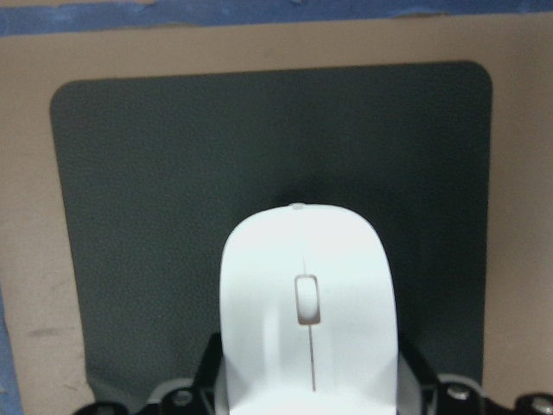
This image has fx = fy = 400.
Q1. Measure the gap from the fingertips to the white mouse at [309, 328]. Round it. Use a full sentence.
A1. Right now, the white mouse at [309, 328] is 3 centimeters from the gripper tips.

